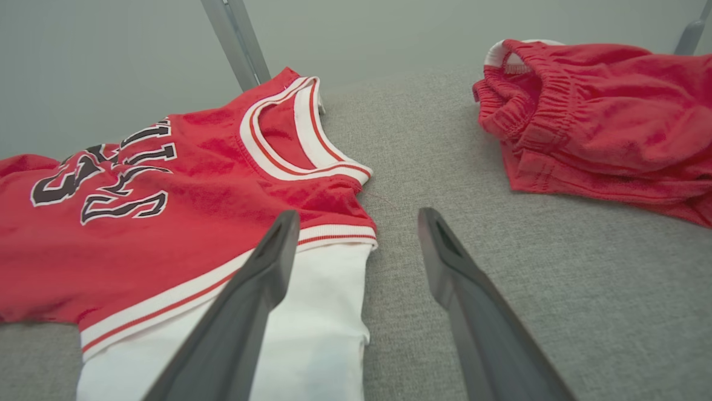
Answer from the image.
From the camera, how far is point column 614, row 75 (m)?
0.186

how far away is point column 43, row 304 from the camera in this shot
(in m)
0.161

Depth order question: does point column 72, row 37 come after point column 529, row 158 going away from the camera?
yes

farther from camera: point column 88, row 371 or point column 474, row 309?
point column 88, row 371

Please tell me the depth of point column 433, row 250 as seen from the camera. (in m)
0.088

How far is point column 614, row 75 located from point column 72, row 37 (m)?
0.864

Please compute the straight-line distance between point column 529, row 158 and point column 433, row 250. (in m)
0.116

